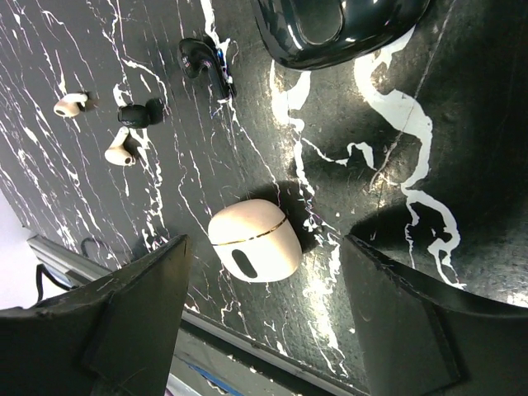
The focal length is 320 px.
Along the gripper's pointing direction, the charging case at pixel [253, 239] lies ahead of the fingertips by 0.005 m.
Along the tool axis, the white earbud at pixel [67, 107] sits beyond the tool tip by 0.127 m.
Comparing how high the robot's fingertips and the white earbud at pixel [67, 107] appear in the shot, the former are lower.
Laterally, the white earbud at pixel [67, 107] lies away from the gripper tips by 0.148 m left.
